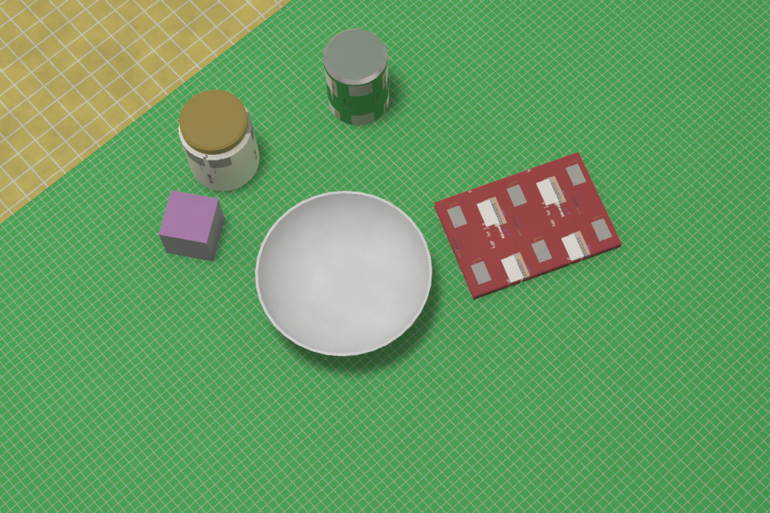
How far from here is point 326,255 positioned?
5.415 ft

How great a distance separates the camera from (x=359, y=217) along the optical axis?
5.392 feet

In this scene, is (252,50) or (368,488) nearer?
(368,488)

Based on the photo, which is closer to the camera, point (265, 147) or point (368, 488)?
point (368, 488)

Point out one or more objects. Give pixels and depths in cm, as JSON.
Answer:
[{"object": "book", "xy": [526, 225], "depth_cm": 165.3}, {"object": "cube", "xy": [192, 225], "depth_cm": 161.2}]

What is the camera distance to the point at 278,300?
5.286 feet

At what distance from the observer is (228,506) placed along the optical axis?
5.082ft

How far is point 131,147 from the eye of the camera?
5.622 feet

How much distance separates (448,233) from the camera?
1.65 meters

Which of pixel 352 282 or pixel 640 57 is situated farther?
pixel 640 57

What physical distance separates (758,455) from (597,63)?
1.683ft

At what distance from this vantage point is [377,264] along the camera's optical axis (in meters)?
1.65

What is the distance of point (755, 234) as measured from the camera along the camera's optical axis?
1.65 meters

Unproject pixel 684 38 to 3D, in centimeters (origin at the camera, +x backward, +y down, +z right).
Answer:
(-175.3, -27.0, 37.0)

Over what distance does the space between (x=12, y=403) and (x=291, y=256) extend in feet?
1.16

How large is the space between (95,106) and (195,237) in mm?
979

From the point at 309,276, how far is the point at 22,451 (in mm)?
374

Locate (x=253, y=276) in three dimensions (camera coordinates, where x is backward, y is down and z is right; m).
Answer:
(-1.648, 0.024, -0.153)
